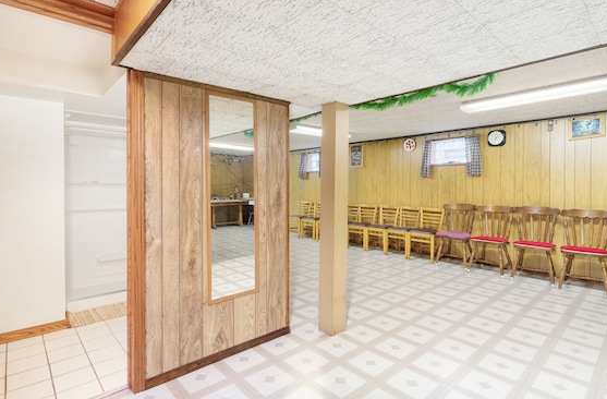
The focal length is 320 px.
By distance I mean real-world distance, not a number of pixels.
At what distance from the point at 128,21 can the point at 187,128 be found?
2.52ft

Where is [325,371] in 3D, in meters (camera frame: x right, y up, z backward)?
(0.16, -1.19, -2.25)

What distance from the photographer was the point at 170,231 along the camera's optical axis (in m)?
2.18

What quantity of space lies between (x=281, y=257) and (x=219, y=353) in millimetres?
856

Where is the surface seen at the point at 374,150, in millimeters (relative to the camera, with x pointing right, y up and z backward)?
(1531, 1044, -6813)

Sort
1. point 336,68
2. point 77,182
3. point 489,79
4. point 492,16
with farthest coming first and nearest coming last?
point 77,182 > point 489,79 > point 336,68 > point 492,16

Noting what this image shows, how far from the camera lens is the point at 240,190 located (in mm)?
3321

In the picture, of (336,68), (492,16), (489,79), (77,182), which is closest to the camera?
(492,16)

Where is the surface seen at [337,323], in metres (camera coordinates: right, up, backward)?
(0.30, -1.09, -2.84)

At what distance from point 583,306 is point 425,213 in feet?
9.11

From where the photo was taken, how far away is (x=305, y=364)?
234 cm

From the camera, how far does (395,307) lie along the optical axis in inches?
134

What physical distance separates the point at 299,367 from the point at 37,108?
3.10m

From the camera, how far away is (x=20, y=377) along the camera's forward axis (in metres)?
2.25

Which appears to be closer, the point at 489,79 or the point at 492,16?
the point at 492,16

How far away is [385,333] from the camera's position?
9.27 feet

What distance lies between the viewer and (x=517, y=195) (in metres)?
4.85

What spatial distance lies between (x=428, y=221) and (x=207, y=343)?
15.3ft

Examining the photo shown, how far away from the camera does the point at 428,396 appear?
1.97m

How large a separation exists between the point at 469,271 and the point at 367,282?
68.5 inches

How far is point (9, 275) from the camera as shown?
2.82 metres

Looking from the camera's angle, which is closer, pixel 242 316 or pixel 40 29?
pixel 40 29

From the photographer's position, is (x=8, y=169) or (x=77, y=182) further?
(x=77, y=182)
